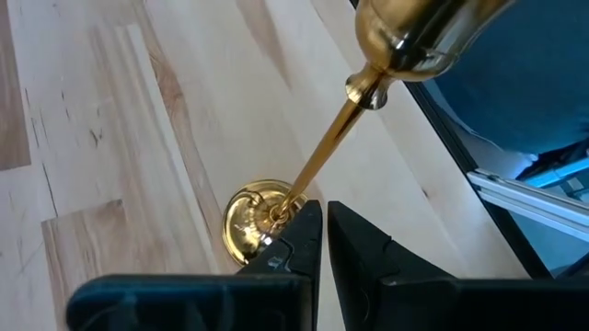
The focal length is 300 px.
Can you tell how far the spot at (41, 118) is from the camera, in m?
~0.205 meters

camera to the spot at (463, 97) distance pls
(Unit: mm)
~565 millimeters

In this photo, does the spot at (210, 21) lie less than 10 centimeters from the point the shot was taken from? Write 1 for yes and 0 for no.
0

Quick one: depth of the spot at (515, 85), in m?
~0.504 meters

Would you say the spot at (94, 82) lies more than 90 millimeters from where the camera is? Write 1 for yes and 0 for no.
1

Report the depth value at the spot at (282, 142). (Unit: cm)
~24.3 centimeters

